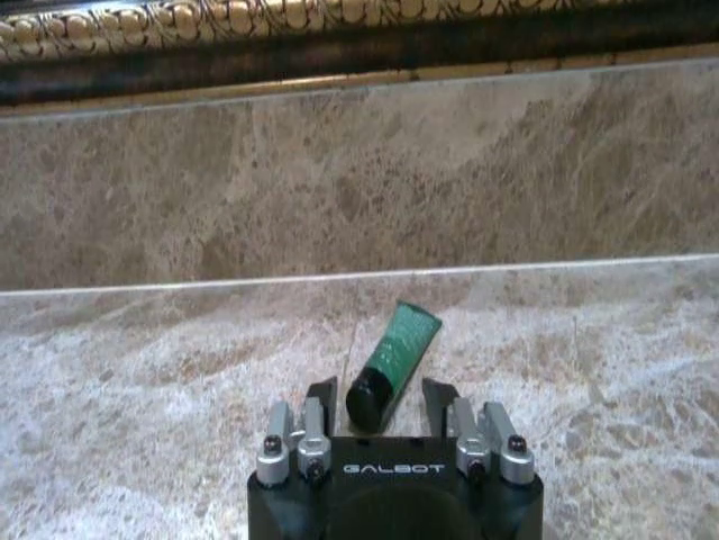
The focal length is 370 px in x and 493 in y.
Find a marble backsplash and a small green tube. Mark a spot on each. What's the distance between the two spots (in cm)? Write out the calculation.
Marble backsplash: pixel (360, 181), depth ~ 30.0 cm
Small green tube: pixel (391, 358), depth ~ 22.7 cm
Difference across the image ~ 9.8 cm
Depth difference = 30.0 - 22.7 = 7.3 cm
Distance = sqrt(difference across the image**2 + depth difference**2) = sqrt(9.8**2 + 7.3**2) = 12.2 cm
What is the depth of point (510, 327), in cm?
26.9
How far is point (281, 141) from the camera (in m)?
0.293
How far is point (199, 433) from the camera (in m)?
0.227
